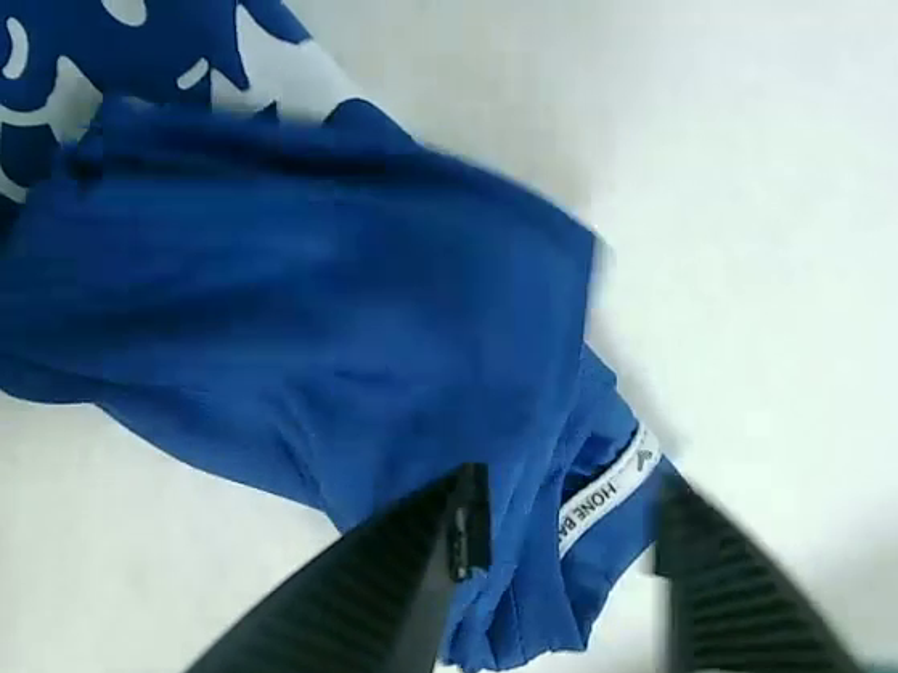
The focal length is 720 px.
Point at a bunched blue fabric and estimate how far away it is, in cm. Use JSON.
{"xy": [323, 305], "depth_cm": 16.7}
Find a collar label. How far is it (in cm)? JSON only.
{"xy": [611, 482], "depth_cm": 19.0}
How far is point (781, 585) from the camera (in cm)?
9.9
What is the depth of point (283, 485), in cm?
18.8
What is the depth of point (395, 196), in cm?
16.7
